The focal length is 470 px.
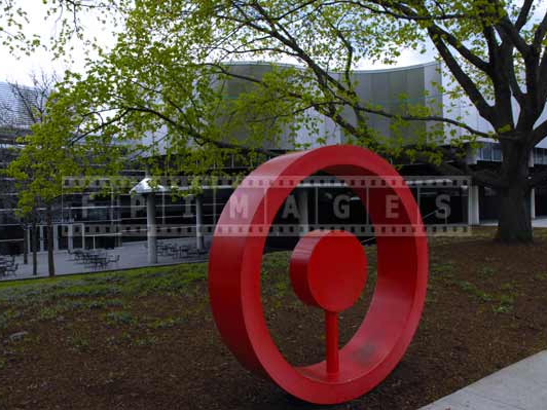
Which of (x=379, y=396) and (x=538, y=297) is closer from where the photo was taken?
(x=379, y=396)

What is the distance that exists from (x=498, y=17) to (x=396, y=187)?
6.48m

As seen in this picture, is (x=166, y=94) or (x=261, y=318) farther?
(x=166, y=94)

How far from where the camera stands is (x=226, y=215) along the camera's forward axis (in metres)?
3.78

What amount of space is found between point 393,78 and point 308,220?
987 centimetres

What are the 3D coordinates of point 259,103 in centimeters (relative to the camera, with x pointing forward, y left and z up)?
(1167, 34, 252)

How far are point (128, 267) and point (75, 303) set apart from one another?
14.4m

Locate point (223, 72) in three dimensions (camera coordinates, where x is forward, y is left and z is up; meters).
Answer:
(11.24, 1.19, 3.16)

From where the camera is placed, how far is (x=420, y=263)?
4.86 meters

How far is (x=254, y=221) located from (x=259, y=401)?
5.78ft

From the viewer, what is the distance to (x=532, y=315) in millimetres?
6945

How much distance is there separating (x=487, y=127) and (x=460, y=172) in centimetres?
1438

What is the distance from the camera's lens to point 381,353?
4.55 meters

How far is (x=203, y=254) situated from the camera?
23761 mm

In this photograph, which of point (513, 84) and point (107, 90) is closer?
point (107, 90)

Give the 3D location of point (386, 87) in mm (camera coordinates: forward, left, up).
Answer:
(25533, -6061, 6315)

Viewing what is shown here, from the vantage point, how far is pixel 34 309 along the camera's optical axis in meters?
7.17

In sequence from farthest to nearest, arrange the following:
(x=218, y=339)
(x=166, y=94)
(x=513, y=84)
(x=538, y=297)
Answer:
(x=513, y=84)
(x=166, y=94)
(x=538, y=297)
(x=218, y=339)

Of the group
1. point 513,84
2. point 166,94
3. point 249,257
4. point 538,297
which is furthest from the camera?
point 513,84

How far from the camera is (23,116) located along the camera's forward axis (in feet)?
67.9

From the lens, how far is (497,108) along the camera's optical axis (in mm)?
12419

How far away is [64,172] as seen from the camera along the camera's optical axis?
898 centimetres

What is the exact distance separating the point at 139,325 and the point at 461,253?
8.28 m
